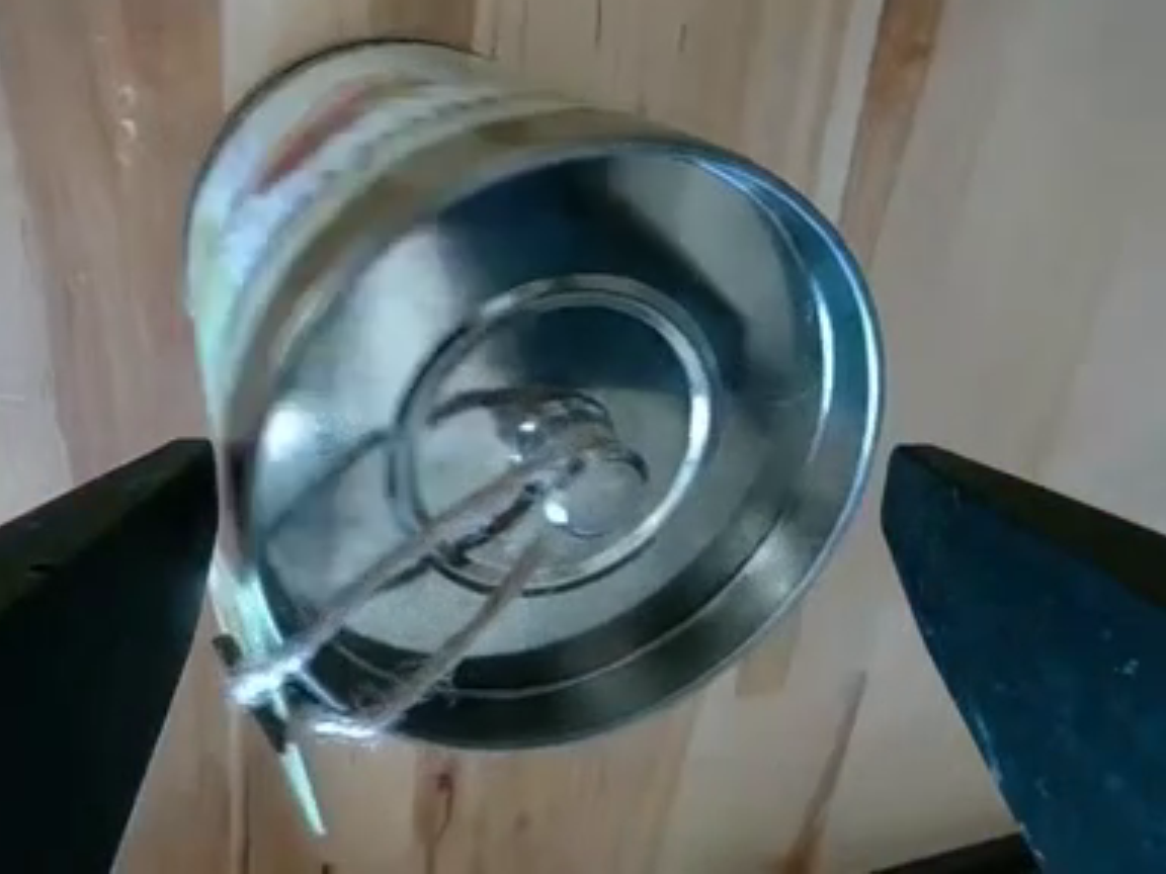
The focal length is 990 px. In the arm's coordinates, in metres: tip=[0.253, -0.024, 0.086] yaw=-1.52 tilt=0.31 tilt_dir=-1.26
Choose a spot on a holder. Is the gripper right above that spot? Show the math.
Holder: at (538, 465)
Where the gripper would land: (543, 490)
Offset right in the image ≈ -0.001 m
Offset up in the image ≈ 0.004 m
Image right, in the arm's axes = (cos(yaw), sin(yaw)) = (cos(-1.52), sin(-1.52)) = (0.051, -0.999)
Image up, in the arm's axes = (-sin(yaw), cos(yaw)) = (0.999, 0.051)
Move = offset right × image right + offset up × image up = -0.001 × (0.051, -0.999) + 0.004 × (0.999, 0.051) = (0.004, 0.001) m
Goal = tip + move = (0.253, -0.024) + (0.004, 0.001) = (0.257, -0.023) m
Distance to move = √(0.004² + 0.001²) = 0.004 m
Lined up (within 0.02 m)? 0.004 < 0.02, so yes
